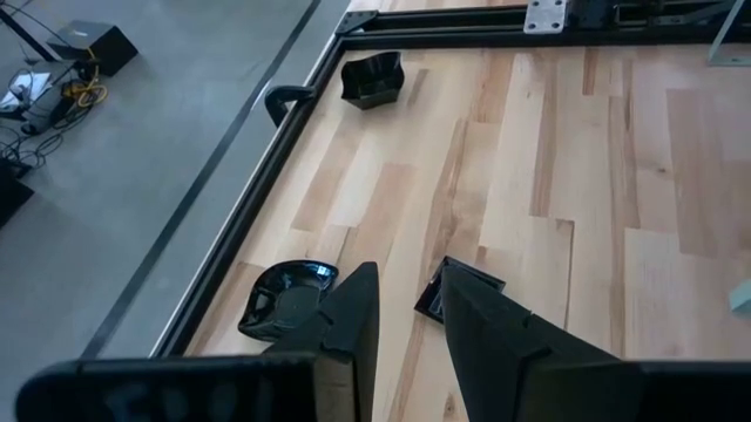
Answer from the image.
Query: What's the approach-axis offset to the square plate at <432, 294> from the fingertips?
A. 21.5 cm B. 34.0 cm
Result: A
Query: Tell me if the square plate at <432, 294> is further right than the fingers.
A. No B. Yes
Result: B
